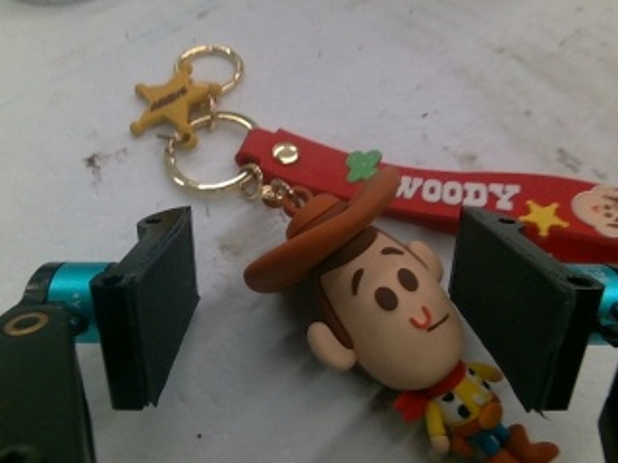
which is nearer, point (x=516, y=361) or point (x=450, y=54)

point (x=516, y=361)

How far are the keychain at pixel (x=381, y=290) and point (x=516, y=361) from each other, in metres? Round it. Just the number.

0.03

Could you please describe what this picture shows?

A cartoon cowboy keychain with a red strap and a yellow star charm lies on a pale surface between the two black jaws of a gripper.

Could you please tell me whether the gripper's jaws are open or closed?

The gripper's jaws are open.

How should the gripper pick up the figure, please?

Close the jaws gently around the figure's head, without squeezing too hard, and lift it slowly.

